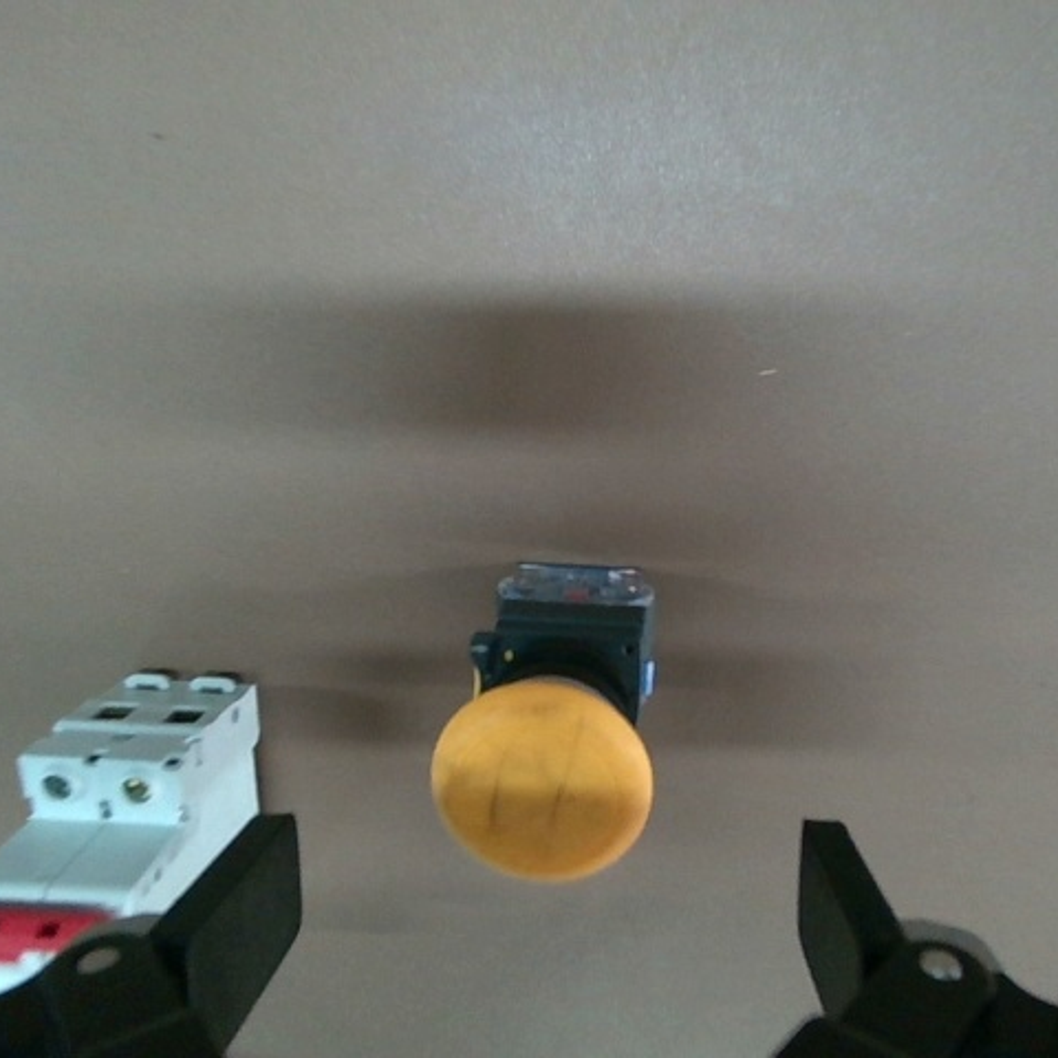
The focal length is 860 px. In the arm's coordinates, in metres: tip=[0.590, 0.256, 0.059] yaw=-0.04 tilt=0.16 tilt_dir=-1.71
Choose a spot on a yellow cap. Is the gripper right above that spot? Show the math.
Yellow cap: at (543, 772)
Going straight down, the gripper lands at: (557, 842)
Error right in the image ≈ -0.001 m
Error up in the image ≈ 0.023 m
Image right, in the arm's axes = (cos(yaw), sin(yaw)) = (cos(-0.04), sin(-0.04)) = (0.999, -0.040)
Image up, in the arm's axes = (-sin(yaw), cos(yaw)) = (0.040, 0.999)
Move = error right × image right + error up × image up = -0.001 × (0.999, -0.040) + 0.023 × (0.040, 0.999) = (0.000, 0.023) m
New position = tip + move = (0.590, 0.256) + (0.000, 0.023) = (0.590, 0.279) m
Distance to move = √(0.000² + 0.023²) = 0.023 m
Lined up (within 0.02 m)? 0.023 ≥ 0.02, so no
